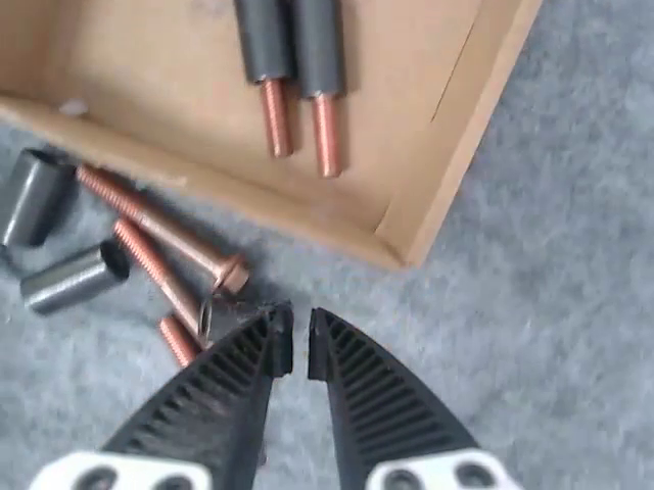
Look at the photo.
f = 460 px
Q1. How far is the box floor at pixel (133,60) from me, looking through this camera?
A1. 172 millimetres

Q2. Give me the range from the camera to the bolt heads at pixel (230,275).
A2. 178 millimetres

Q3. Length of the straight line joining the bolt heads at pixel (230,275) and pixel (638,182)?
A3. 172 millimetres

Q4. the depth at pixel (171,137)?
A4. 177 millimetres

